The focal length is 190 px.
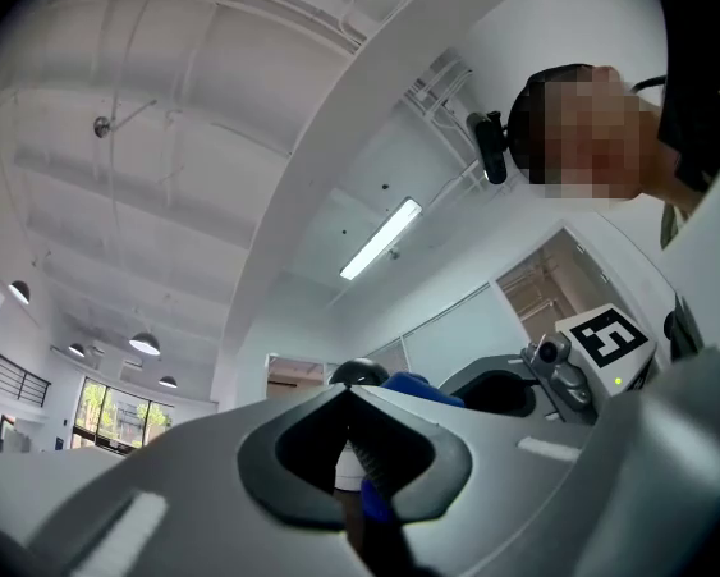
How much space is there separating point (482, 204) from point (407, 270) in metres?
1.417

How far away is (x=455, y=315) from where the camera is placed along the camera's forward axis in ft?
7.068

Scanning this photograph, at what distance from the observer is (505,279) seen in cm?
178.8

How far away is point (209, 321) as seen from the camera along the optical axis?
132.67 inches

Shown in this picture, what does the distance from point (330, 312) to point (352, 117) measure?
3255mm

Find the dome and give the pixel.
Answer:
[357, 372]

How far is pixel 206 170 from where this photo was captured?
1708mm

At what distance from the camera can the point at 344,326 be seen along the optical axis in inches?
143.42

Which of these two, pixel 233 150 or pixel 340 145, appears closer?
pixel 340 145

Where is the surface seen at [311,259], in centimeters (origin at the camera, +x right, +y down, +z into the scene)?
(-79.7, -48.9, 309.9)

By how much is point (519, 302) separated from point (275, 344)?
317.2cm

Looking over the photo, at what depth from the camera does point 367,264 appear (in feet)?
7.457

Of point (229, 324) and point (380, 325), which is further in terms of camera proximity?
point (380, 325)

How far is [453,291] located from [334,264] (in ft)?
6.305

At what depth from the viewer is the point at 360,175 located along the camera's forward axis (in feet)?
7.196

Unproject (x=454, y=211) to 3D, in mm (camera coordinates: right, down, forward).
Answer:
(1342, -1083, 2511)

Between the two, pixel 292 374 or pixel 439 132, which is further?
pixel 292 374

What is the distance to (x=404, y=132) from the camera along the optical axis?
183.5cm
